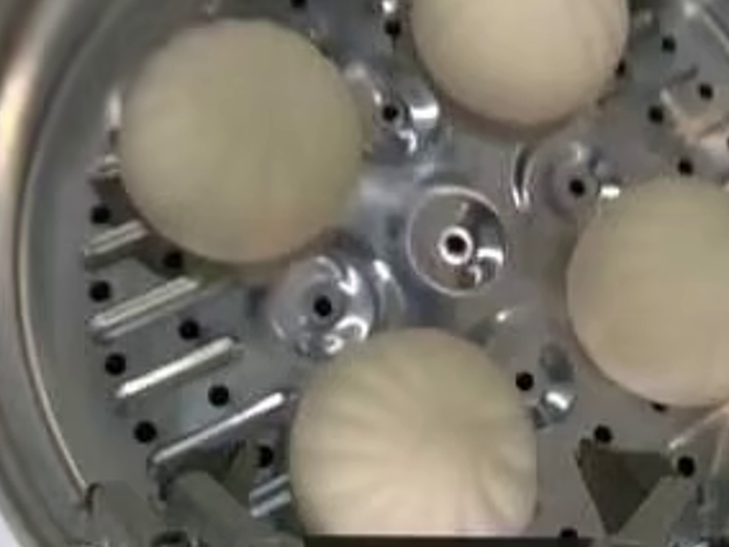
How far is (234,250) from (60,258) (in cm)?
5.4

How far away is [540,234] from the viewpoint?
0.289 metres

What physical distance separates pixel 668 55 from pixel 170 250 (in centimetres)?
19.6

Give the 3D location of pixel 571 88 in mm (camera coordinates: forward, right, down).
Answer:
(281, 70, -62)

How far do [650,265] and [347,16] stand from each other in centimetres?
13.7

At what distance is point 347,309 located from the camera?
0.274 m

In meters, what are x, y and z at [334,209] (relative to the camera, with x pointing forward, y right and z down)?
(0.267, -0.009, -0.020)

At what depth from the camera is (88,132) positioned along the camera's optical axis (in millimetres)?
270

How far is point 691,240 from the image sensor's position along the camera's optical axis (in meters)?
0.248

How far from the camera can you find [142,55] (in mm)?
283

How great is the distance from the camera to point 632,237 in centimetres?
25.9

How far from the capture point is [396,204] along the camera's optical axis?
0.934 ft

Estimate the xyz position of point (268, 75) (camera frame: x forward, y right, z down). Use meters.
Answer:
(0.252, -0.029, -0.059)

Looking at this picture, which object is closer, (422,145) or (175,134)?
(175,134)

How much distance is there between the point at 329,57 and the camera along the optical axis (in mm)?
295

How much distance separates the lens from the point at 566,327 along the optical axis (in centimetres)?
28.4

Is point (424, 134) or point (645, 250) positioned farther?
point (424, 134)

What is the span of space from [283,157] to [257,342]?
0.198ft

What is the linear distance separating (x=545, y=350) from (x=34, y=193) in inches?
6.65

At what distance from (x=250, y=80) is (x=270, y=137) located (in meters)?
0.018

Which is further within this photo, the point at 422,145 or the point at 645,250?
the point at 422,145
